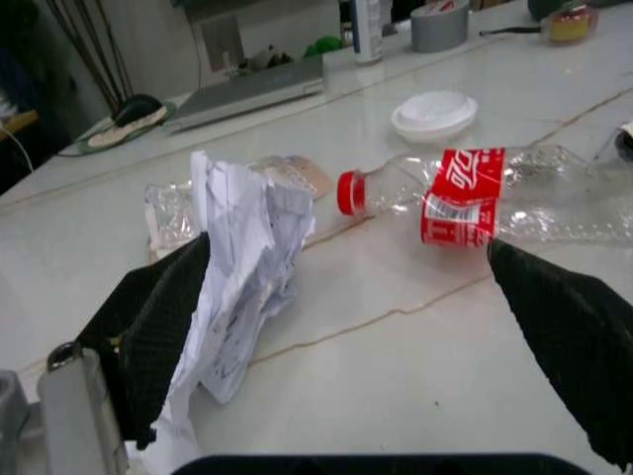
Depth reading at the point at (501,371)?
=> 18.2 cm
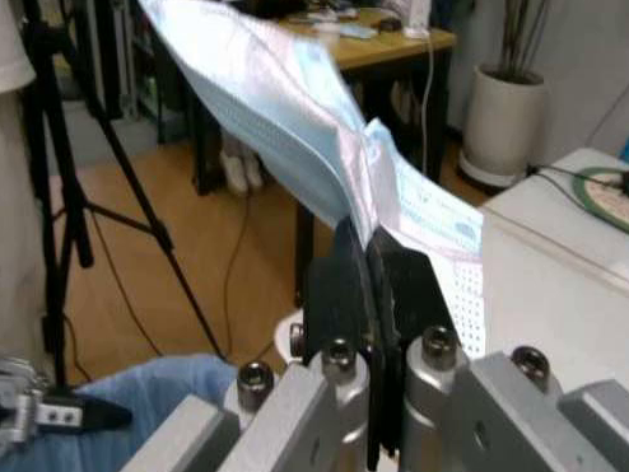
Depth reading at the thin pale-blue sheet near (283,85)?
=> 13.5 cm
